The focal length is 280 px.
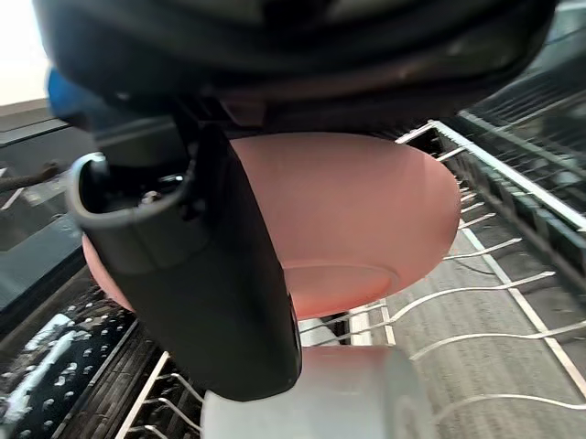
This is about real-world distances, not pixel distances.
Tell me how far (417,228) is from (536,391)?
61.1 cm

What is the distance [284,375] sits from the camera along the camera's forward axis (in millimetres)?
79

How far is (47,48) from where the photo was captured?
0.041 m

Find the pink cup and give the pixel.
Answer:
(366,215)

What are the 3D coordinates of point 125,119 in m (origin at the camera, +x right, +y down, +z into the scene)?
(-0.029, -0.018, 0.047)

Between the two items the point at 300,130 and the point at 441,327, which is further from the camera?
the point at 441,327

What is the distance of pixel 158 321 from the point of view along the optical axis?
5.8 cm

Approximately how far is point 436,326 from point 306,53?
0.759 m

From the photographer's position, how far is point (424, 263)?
0.101m

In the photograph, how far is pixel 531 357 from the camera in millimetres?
511

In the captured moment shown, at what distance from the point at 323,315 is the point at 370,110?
0.117 metres

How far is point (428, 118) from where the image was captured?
67 millimetres

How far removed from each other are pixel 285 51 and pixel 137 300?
0.173ft

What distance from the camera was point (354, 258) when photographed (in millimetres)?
84

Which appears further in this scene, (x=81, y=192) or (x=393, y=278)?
(x=393, y=278)

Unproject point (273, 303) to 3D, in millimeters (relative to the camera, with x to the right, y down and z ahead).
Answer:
(-6, 20, 68)

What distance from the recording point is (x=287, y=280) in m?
0.111

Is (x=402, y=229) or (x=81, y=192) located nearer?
(x=81, y=192)
